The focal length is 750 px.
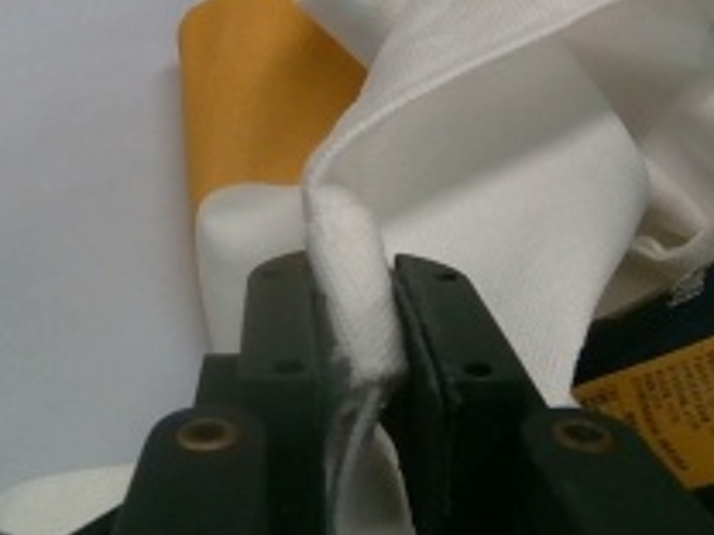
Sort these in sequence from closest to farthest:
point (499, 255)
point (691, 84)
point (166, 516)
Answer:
point (166, 516)
point (499, 255)
point (691, 84)

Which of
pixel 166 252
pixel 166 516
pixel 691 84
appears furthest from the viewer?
pixel 166 252

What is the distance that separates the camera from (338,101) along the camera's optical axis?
0.180 meters

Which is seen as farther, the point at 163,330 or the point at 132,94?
the point at 132,94

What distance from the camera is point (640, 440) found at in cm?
7.3

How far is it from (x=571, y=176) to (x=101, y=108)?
132mm

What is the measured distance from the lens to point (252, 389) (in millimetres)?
78

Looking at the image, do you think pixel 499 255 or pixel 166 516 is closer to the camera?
pixel 166 516

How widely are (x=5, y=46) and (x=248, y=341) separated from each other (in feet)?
0.537

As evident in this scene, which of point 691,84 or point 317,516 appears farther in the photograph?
point 691,84

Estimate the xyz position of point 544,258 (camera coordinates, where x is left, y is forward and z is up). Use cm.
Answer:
(-3.2, 13.5, 0.1)

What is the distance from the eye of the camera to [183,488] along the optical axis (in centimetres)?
6.2

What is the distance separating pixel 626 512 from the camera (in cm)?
6.3

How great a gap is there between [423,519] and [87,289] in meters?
0.124

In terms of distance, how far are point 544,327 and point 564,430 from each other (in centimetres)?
5.4

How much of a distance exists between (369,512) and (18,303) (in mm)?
115

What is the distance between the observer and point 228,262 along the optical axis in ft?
0.545

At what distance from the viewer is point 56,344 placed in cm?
17.2

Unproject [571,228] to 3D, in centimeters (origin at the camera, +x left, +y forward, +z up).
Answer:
(-3.9, 14.0, 0.7)

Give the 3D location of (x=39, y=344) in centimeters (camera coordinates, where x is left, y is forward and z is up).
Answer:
(7.6, 17.0, -1.8)

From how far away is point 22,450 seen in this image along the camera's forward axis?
0.158 m

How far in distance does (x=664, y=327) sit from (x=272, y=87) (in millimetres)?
101

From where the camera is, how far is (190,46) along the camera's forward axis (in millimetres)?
201
